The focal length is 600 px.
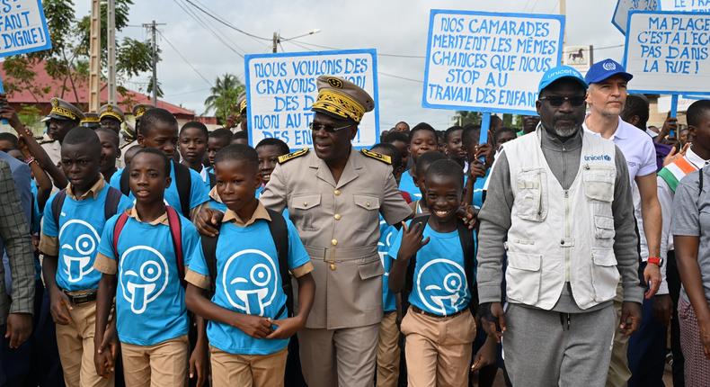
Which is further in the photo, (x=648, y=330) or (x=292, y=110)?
(x=292, y=110)

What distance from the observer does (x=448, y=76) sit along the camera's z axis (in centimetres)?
557

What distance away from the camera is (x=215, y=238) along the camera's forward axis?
3381 mm

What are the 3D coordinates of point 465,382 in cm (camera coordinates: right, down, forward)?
(72, 123, 391)

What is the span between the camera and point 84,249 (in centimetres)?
383

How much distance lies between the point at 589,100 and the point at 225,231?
2.56 metres

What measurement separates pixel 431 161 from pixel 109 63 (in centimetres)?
1461

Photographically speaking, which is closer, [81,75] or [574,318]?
[574,318]

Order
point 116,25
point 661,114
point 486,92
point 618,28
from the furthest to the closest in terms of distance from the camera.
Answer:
point 661,114 → point 116,25 → point 618,28 → point 486,92

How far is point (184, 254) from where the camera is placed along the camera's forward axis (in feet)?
11.7

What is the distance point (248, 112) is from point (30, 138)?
1841 mm

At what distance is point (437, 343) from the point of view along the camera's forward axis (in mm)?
3828

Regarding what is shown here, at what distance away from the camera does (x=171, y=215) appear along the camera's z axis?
363 centimetres

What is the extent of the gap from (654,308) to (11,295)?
411cm

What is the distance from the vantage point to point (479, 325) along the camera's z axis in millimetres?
4188

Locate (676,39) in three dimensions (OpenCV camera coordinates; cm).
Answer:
(319, -153, 596)

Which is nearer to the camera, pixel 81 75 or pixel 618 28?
pixel 618 28

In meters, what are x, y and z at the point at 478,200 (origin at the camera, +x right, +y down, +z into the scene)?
(1.18, 0.06, 5.75)

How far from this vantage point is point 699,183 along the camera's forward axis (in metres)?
3.52

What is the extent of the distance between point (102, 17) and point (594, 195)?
20777 mm

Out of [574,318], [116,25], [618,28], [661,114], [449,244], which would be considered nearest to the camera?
[574,318]

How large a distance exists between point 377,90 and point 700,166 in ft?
8.93

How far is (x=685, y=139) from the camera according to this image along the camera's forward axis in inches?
316
